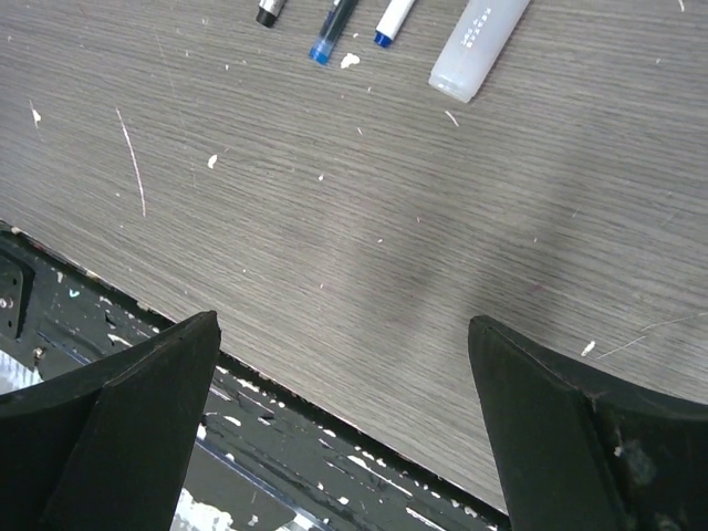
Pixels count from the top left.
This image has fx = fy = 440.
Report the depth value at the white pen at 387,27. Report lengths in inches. 8.3
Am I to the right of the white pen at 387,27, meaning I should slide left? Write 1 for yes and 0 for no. 0
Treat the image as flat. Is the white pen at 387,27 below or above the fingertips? above
